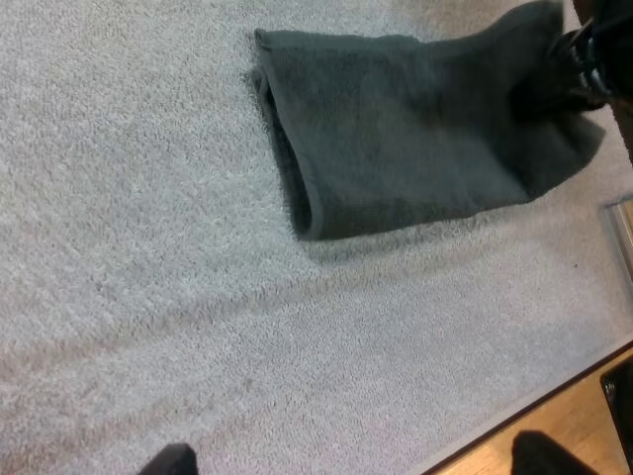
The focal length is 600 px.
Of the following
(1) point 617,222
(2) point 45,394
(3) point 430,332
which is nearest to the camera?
(2) point 45,394

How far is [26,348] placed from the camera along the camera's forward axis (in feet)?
0.926

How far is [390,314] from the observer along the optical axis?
0.410 meters

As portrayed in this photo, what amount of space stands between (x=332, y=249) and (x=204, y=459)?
149 millimetres

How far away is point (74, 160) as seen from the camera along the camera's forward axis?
31.1 centimetres

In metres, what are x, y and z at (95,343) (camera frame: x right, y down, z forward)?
(-0.116, 0.047, 0.301)

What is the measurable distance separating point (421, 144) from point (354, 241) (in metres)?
0.093

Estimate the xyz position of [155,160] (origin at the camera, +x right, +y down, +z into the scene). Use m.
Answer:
(-0.096, -0.049, 0.335)

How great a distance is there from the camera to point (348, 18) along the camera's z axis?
440 millimetres

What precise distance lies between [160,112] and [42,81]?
62mm

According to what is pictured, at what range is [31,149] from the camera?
30.1cm

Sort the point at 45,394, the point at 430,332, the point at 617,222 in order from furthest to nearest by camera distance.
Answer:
the point at 617,222, the point at 430,332, the point at 45,394

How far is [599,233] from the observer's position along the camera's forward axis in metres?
0.587

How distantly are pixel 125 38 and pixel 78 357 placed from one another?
17.8 cm

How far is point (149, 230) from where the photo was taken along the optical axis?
0.324 meters

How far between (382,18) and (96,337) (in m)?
0.312

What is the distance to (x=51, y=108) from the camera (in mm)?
311

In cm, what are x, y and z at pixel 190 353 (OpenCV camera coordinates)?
(-7.5, 5.7, 32.6)

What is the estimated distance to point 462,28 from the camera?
513 millimetres

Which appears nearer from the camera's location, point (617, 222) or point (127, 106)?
point (127, 106)

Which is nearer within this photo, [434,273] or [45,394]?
[45,394]

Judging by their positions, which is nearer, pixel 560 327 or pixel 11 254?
pixel 11 254

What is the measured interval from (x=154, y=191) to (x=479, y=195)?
0.808 feet
